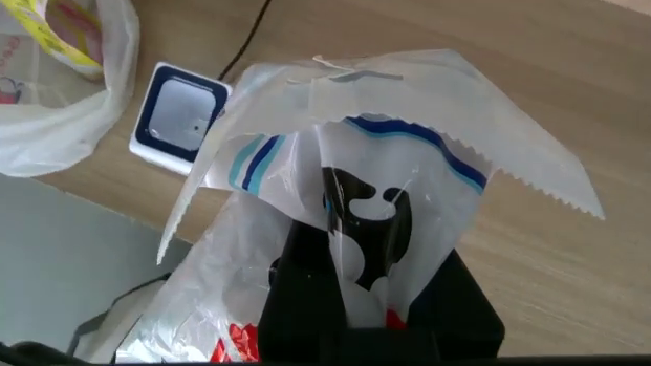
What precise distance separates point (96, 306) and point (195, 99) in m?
1.054

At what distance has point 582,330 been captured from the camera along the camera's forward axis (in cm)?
39.7

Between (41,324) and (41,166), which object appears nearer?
(41,166)

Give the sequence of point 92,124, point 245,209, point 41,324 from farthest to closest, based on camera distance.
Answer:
point 41,324 → point 92,124 → point 245,209

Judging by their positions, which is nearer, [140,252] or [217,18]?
[217,18]

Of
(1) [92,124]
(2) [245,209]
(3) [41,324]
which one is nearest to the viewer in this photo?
(2) [245,209]

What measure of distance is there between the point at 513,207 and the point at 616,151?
6.18 inches

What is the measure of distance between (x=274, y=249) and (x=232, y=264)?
1.5 centimetres

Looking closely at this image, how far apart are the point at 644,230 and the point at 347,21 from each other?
45.4 cm

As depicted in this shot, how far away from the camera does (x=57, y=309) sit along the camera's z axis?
42.90 inches

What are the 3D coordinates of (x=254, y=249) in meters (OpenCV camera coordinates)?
(-0.023, 0.021, 0.110)

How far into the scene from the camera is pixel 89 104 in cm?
38.1

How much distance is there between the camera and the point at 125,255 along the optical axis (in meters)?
1.115

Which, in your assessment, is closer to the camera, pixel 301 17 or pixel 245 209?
pixel 245 209

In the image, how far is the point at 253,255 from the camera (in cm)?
10.9

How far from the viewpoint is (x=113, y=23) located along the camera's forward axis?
397 millimetres

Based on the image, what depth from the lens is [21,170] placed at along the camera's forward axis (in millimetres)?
394

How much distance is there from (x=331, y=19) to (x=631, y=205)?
44.7 centimetres

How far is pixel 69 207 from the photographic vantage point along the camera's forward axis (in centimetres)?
114.9

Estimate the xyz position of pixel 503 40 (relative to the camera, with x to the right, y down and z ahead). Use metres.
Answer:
(0.238, -0.190, 0.456)

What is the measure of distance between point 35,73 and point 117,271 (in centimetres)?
85.0

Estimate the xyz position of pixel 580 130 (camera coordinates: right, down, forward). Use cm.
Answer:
(33.0, -6.8, 44.2)

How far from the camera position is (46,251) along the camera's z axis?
1.122 metres
